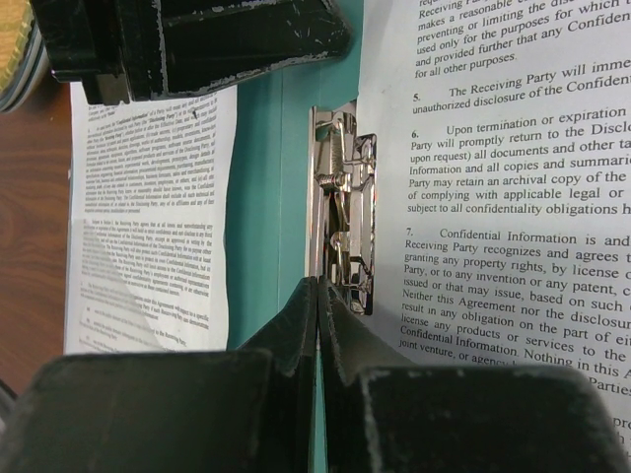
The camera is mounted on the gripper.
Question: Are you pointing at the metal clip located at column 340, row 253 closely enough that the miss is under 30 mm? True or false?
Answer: True.

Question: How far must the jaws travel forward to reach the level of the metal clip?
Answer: 7 mm.

